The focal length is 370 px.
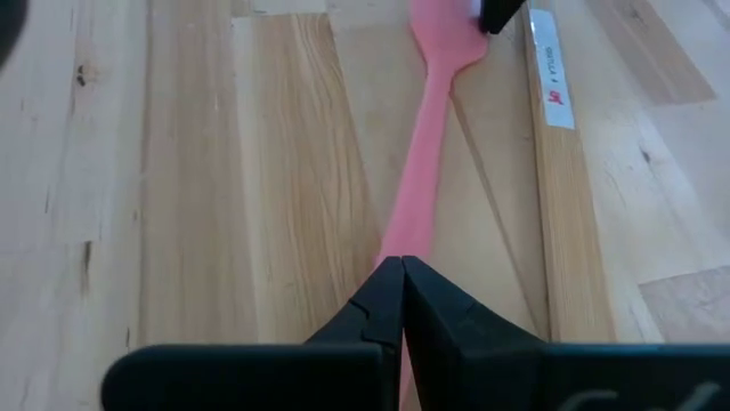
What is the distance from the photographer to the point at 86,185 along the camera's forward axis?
0.125 meters

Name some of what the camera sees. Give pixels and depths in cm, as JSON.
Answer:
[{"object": "wooden-handled spatula", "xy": [554, 171], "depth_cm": 14.6}]

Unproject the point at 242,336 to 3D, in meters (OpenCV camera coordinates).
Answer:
(-0.037, 0.038, 0.110)

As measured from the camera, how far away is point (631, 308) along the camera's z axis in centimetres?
12.6

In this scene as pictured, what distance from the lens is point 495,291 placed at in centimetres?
12.4

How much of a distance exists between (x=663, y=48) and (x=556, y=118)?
0.087 m

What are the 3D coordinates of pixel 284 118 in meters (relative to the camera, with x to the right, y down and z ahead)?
(-0.032, -0.035, 0.144)

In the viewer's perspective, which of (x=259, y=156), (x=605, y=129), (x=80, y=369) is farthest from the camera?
(x=605, y=129)

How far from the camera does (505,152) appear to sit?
148 mm

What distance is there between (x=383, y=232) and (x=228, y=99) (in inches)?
3.18

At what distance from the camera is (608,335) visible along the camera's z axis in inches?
4.77

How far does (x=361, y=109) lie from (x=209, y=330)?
0.319ft

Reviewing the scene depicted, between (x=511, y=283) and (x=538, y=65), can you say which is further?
(x=538, y=65)

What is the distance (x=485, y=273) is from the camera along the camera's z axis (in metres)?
0.126

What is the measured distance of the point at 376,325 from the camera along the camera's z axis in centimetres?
6.5

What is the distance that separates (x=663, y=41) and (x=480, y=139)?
12.5 centimetres

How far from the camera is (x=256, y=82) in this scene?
150 millimetres

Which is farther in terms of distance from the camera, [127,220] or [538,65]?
[538,65]
